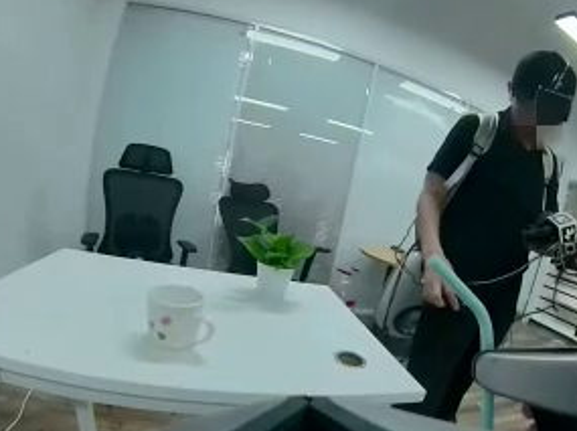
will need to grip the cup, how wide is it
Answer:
I'd estimate 90 millimetres.
